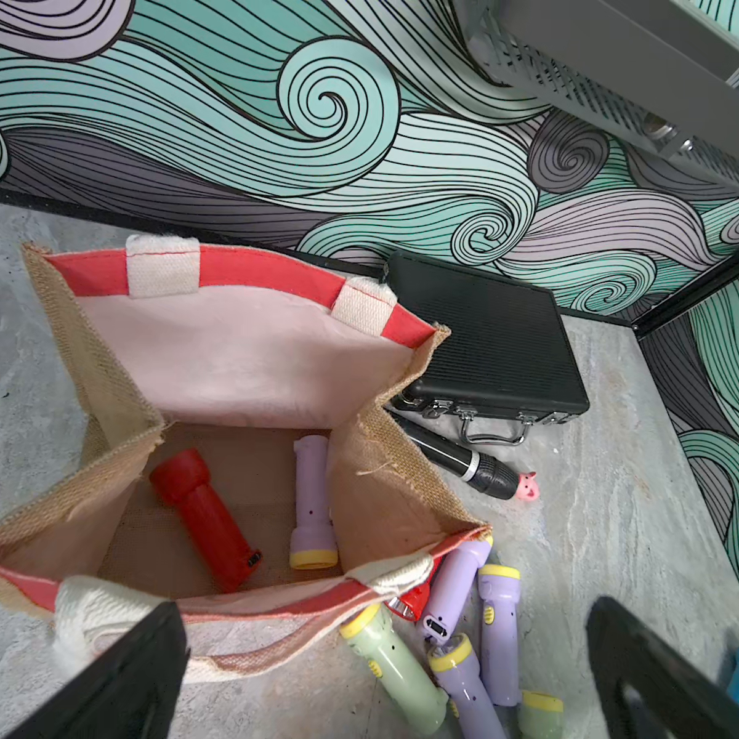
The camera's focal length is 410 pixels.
Operator check: the lilac flashlight at (497, 578) left or right of TCP? Answer in a sentence.

The side of the gripper that the lilac flashlight at (497, 578) is on is the right.

how far ahead along the gripper direction is the red flashlight at (181, 478)
Answer in a sentence.

Only counting the approach direction, the red flashlight at (181, 478) is forward of the fingertip plane by 22.6 cm.

Is the red flashlight at (181, 478) further left than the gripper is? (yes/no)

yes

If the hand keeps moving straight where it points, how far until the fingertips are level with the lilac flashlight at (497, 578)? Answer in a sentence.

Projected onto the approach axis, the distance from the fingertips to the lilac flashlight at (497, 578) comes to 25.0 cm.

